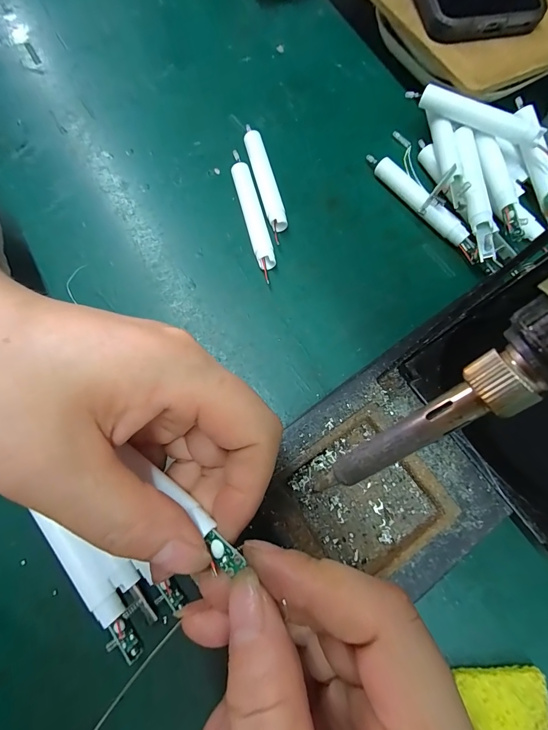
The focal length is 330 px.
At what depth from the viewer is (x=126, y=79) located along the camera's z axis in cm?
26.5

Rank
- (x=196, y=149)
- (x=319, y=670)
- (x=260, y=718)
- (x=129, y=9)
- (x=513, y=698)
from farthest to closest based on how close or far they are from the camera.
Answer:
(x=129, y=9) > (x=196, y=149) > (x=513, y=698) > (x=319, y=670) > (x=260, y=718)

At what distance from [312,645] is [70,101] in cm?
37.8

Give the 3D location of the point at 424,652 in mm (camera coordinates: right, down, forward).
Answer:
(37, 71, 83)

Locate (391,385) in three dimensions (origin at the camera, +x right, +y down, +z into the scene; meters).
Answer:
(0.065, 0.011, 0.183)

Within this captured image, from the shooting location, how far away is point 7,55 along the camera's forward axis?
274 millimetres

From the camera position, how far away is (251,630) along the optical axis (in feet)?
0.308

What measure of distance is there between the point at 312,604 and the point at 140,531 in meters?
0.052

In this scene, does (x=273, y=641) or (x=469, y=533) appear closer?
(x=273, y=641)

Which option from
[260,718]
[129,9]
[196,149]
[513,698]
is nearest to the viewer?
[260,718]

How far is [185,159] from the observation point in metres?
0.243

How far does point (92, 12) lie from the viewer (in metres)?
0.282

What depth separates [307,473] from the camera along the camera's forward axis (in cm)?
18.0

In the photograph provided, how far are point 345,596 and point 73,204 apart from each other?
277 mm

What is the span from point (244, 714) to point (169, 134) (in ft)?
1.044

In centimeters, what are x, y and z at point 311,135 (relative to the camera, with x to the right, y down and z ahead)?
(2.9, -17.7, 25.2)

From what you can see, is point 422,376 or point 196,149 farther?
point 196,149

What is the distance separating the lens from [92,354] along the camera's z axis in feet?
0.312

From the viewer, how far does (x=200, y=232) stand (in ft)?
0.742

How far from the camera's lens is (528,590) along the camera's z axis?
16.9cm

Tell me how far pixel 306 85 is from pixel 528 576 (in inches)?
14.37

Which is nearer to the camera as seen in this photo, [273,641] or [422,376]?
[273,641]

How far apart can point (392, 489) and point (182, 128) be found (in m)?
0.290
